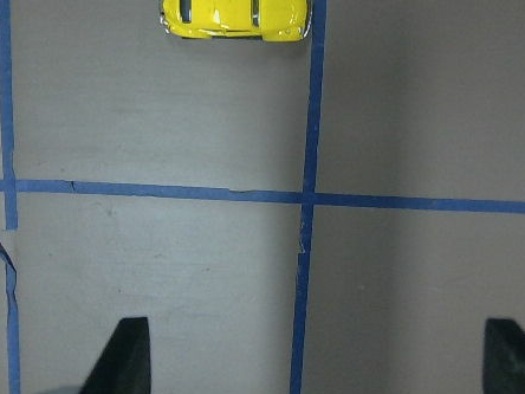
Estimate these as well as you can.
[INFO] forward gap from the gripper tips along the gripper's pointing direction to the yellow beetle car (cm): 23.9
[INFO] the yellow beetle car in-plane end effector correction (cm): left: 3.8 / up: 12.4
